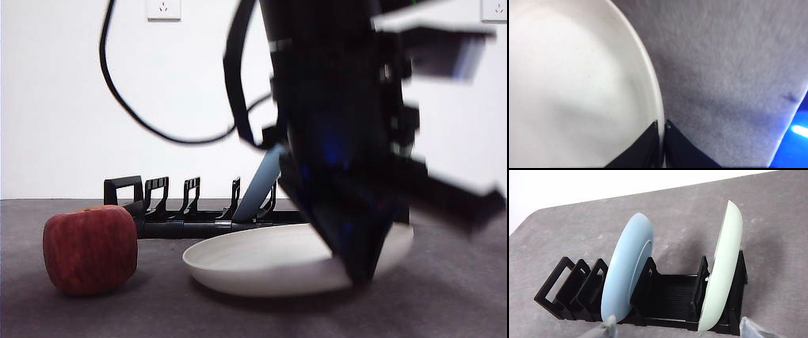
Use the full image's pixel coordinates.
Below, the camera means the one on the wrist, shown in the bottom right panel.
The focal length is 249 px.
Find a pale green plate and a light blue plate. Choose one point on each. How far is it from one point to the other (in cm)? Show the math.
Pale green plate: at (720, 267), depth ≈ 28.6 cm
Light blue plate: at (626, 266), depth ≈ 35.5 cm
Difference across the image ≈ 12.3 cm
Depth difference = 35.5 − 28.6 = 6.9 cm
Total distance = √(difference across the image² + depth difference²) = √(12.3² + 6.9²) = 14.1 cm
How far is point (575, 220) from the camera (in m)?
0.837
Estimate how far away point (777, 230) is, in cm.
52.9
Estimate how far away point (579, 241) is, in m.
0.742
